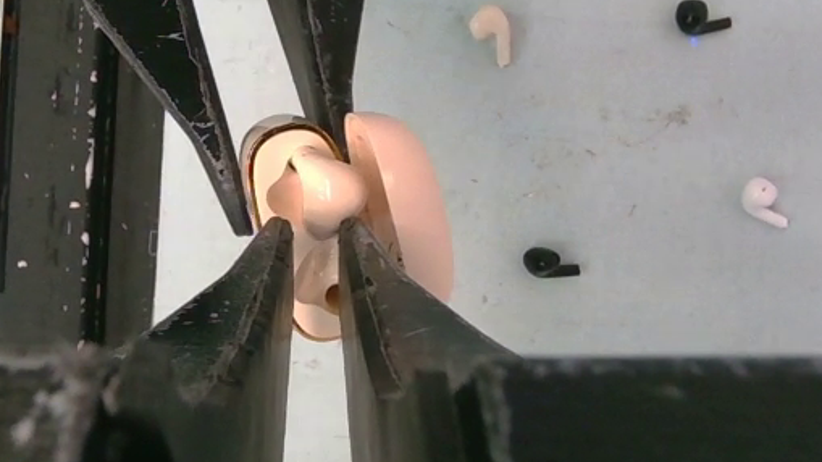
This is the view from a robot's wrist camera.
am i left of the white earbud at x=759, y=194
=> yes
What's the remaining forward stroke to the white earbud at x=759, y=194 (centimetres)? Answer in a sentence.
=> The axial distance from the jaws to the white earbud at x=759, y=194 is 12.5 centimeters.
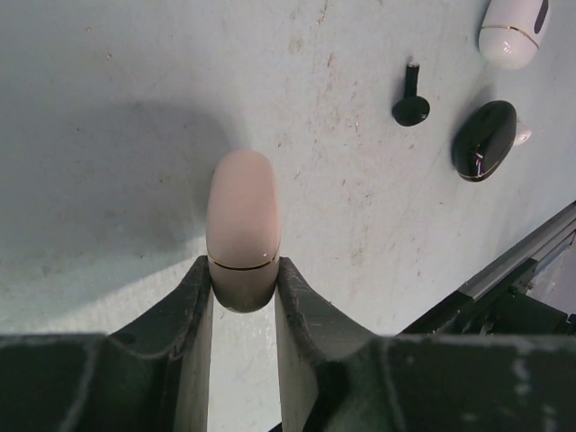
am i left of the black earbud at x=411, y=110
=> yes
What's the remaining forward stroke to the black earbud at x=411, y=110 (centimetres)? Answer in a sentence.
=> The axial distance from the jaws to the black earbud at x=411, y=110 is 8.8 centimeters.
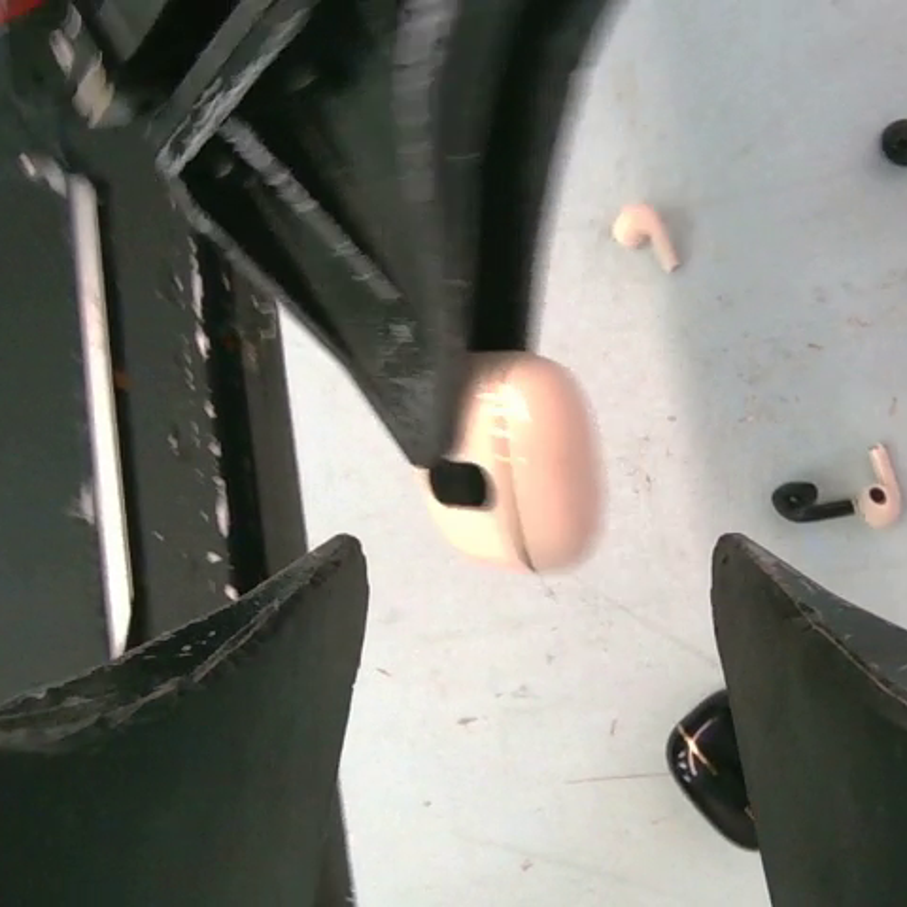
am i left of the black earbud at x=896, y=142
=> yes
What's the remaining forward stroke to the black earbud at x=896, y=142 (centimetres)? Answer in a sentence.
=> The axial distance from the jaws to the black earbud at x=896, y=142 is 21.6 centimeters.
